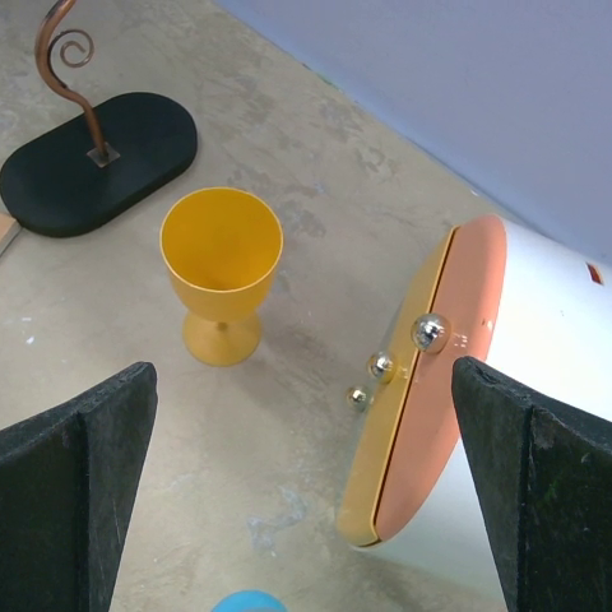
Q: how far are the fingertips from the yellow cup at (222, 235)?
[A] 96 mm
[B] 157 mm
[C] 257 mm
[C]
